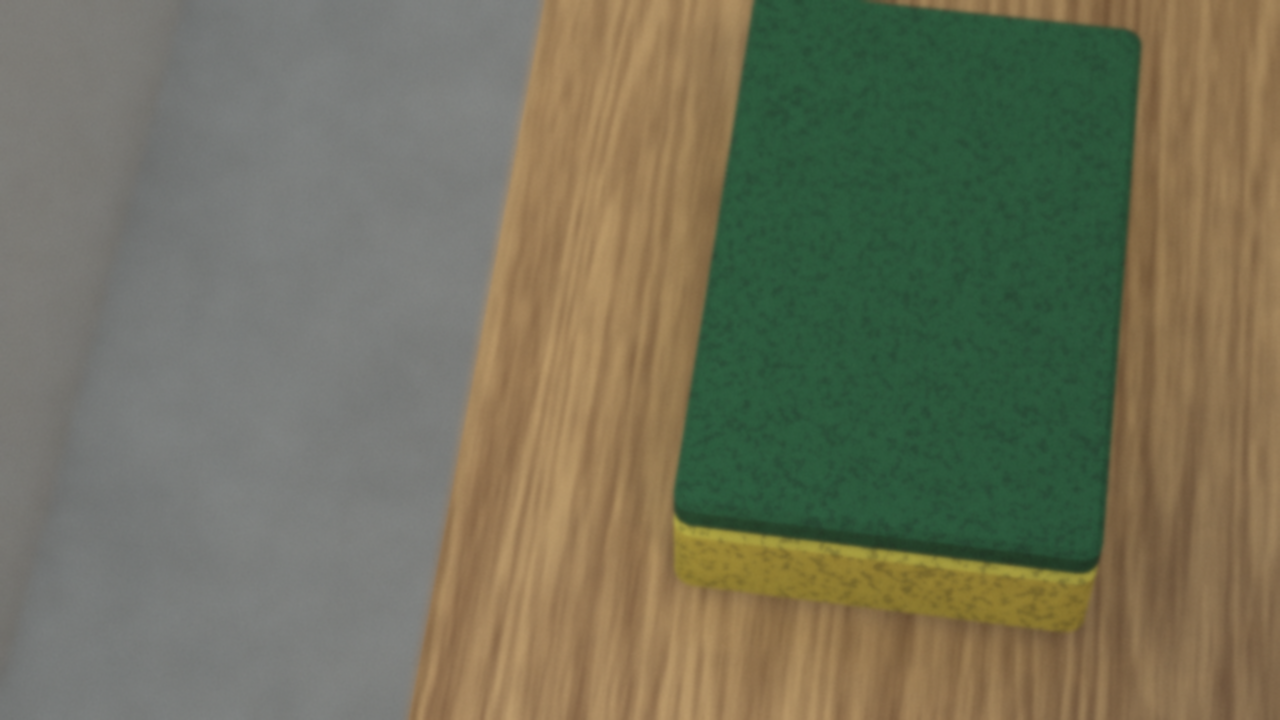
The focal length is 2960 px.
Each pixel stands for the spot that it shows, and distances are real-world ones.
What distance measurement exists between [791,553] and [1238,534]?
65 mm

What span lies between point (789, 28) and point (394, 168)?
95.0 cm

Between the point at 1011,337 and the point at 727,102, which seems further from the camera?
the point at 727,102

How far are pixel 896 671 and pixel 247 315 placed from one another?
952mm

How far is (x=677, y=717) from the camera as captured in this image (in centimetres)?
39.9

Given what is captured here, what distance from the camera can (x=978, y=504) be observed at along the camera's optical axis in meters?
0.39

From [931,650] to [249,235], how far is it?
97.6 centimetres

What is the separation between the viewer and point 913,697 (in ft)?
1.31

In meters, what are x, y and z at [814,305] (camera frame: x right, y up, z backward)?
(0.024, 0.007, -0.403)

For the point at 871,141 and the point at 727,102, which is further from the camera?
the point at 727,102

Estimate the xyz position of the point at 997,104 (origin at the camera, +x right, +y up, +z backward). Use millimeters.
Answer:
(51, 36, -420)

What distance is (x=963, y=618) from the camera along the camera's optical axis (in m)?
0.40

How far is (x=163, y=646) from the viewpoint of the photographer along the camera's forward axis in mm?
1244

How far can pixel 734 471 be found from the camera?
0.39 meters

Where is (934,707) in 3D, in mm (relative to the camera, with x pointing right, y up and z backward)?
(40, -47, -399)

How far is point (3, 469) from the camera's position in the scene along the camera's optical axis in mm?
1207

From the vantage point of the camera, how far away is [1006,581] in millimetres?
392

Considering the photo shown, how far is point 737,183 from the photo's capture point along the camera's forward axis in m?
0.41

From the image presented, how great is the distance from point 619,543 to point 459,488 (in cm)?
2.4
